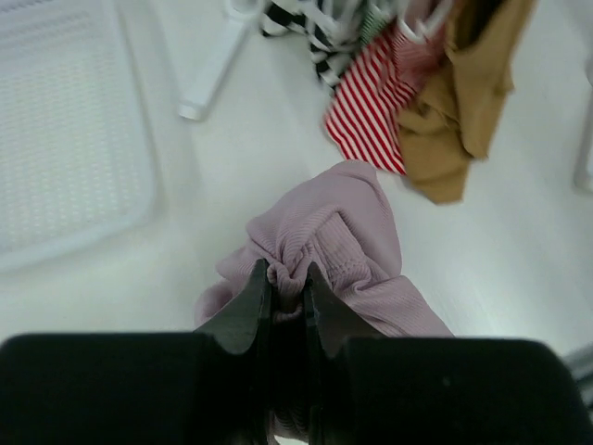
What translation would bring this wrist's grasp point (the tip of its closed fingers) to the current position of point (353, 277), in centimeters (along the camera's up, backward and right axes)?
(-0.3, -0.9, 2.6)

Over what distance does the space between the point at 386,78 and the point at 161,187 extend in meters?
0.301

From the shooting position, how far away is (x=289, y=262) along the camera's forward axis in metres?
0.144

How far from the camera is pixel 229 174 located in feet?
1.476

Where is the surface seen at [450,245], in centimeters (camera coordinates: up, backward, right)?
(-2.3, -42.2, 17.9)

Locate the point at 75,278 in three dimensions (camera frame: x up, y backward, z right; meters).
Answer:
(-0.061, -0.416, -0.259)

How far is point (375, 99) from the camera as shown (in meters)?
0.417

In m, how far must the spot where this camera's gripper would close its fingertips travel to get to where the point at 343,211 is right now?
0.035

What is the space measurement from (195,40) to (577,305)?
58.8 cm

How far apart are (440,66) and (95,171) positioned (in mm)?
423

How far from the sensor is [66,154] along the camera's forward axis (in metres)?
0.456

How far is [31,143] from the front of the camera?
461mm

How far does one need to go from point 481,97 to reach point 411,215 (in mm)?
147

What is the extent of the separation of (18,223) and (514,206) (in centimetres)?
60.1

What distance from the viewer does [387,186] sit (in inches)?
17.47

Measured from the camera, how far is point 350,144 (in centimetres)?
44.4

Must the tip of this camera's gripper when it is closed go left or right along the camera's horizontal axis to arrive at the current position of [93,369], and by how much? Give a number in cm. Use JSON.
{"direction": "left", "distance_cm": 1.7}

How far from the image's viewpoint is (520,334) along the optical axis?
1.296 feet

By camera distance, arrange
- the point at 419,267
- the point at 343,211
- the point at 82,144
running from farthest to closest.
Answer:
the point at 82,144 > the point at 419,267 > the point at 343,211

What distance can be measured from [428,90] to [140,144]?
1.134 feet

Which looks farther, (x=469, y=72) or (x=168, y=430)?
(x=469, y=72)

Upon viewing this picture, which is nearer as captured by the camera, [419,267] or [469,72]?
[469,72]

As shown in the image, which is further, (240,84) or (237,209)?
(240,84)

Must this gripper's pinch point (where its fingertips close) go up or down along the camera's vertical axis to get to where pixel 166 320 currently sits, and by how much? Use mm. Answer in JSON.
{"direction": "down", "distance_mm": 86}

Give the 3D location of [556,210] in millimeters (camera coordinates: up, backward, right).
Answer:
(18, -432, 313)

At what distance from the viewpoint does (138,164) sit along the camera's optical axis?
44.7 centimetres

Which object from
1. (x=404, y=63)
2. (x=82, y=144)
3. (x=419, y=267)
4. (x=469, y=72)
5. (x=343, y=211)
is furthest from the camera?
(x=82, y=144)
